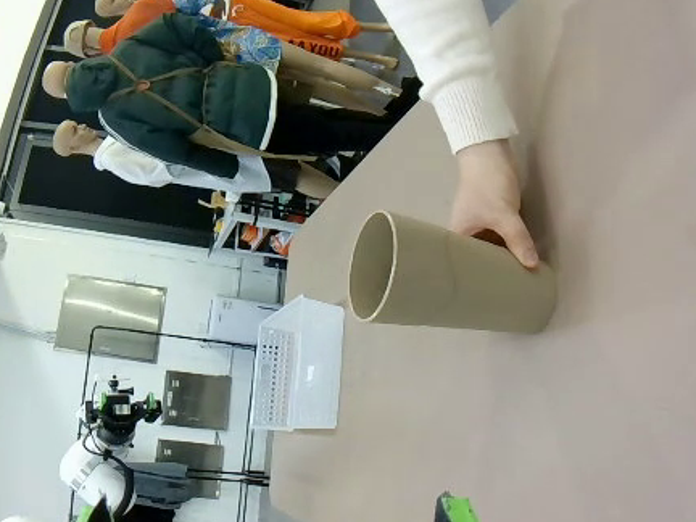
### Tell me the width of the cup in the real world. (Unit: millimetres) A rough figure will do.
About 71 mm

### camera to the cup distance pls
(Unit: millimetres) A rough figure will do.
About 405 mm

